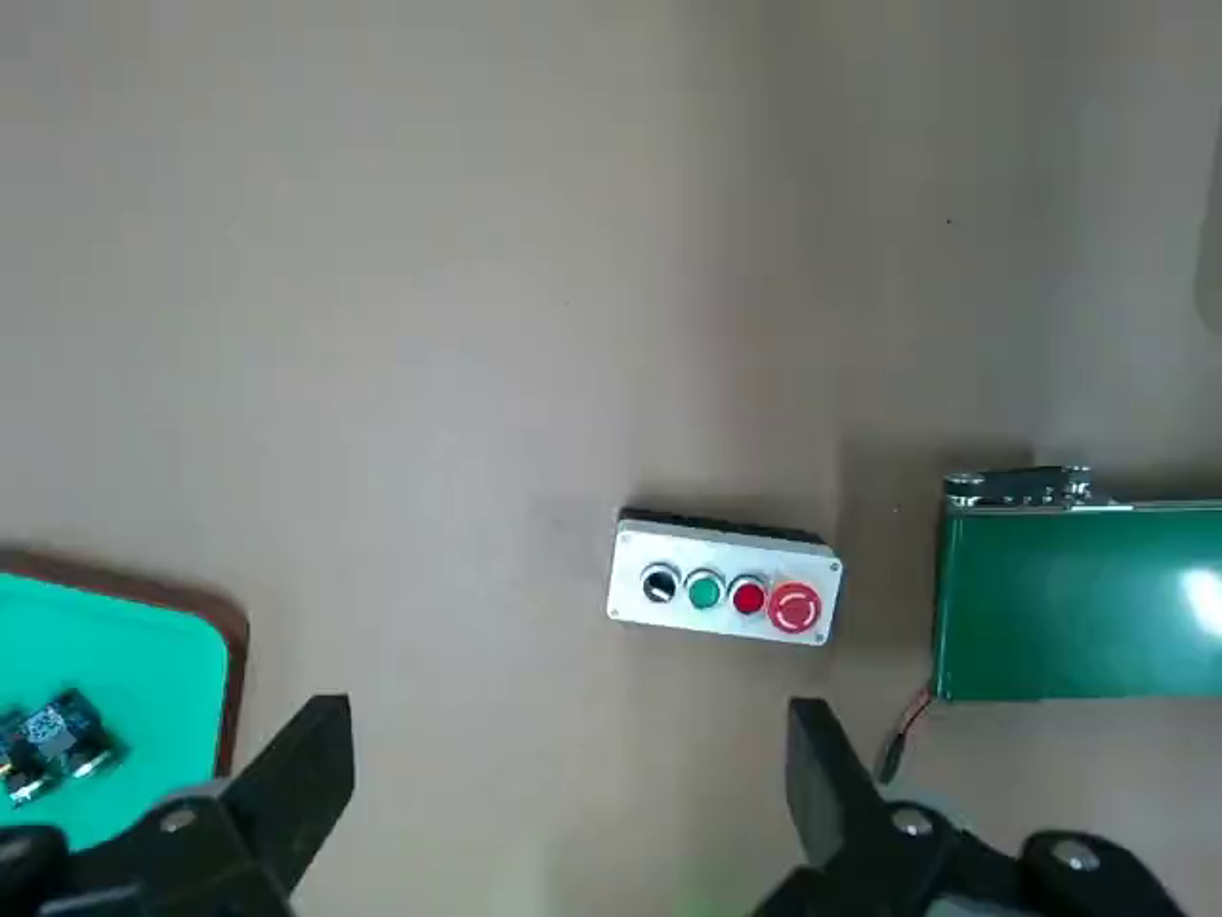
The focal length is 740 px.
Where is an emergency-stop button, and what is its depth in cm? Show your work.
Location: (795, 606)
Endpoints: (768, 608), (820, 608)
Size in pixels = 820 − 768 = 52 px
Actual size ≈ 3.8 cm
Distance from the camera = focal length × actual size ÷ size in pixels = 740 × 3.8 ÷ 52 = 54.1 cm
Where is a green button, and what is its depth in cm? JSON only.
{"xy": [701, 593], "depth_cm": 54.7}
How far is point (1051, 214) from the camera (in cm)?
56.3
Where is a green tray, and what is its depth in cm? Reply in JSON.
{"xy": [146, 663], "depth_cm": 63.5}
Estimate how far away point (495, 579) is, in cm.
62.8
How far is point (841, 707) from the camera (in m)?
0.650
